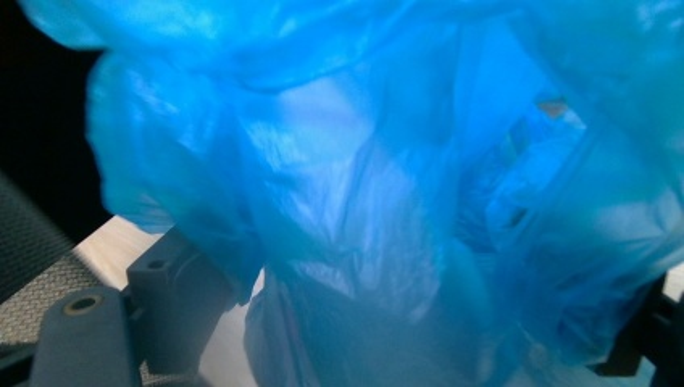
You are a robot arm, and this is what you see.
* **depth of the spot at pixel (113,255) (mm):** 456
* **estimated depth of the spot at pixel (104,242) (mm):** 490
* **dist the spot at pixel (113,255) to the spot at pixel (104,242) (mm):** 52
